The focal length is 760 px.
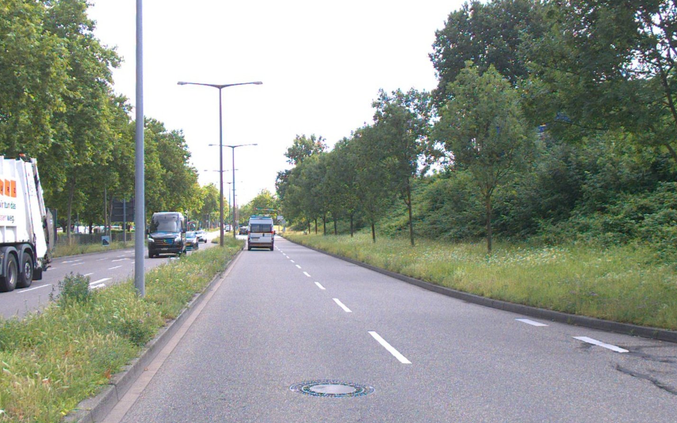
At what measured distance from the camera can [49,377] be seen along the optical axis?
6547mm

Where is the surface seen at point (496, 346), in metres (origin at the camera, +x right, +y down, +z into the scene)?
(2.22, 1.80, 10.79)

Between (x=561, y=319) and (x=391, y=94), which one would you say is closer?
(x=561, y=319)

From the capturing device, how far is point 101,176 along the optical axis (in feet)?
204

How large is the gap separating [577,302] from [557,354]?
4.76m

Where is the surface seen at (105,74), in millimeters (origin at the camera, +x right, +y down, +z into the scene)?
(-13690, -7664, 44498)

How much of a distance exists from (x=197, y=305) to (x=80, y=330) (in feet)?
20.3

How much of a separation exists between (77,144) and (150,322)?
111 feet

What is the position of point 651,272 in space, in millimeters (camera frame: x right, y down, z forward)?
(7479, 1391, 18652)

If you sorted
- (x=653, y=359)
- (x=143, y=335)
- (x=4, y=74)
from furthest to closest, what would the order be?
1. (x=4, y=74)
2. (x=653, y=359)
3. (x=143, y=335)

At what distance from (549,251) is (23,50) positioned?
19.7 m

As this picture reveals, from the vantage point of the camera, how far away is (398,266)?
27.7 m

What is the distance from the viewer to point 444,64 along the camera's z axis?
49.0 meters

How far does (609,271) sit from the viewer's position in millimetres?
20239

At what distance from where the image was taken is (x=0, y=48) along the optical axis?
28.5 m

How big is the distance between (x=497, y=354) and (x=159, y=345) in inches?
170

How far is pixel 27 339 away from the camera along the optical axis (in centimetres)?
743

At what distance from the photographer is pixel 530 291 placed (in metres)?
16.5

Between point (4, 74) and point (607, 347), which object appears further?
point (4, 74)

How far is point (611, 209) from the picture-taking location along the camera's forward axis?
27.9 metres

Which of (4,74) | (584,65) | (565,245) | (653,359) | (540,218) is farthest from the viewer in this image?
(540,218)

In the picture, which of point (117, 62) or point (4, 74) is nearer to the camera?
point (4, 74)

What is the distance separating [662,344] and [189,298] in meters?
8.31
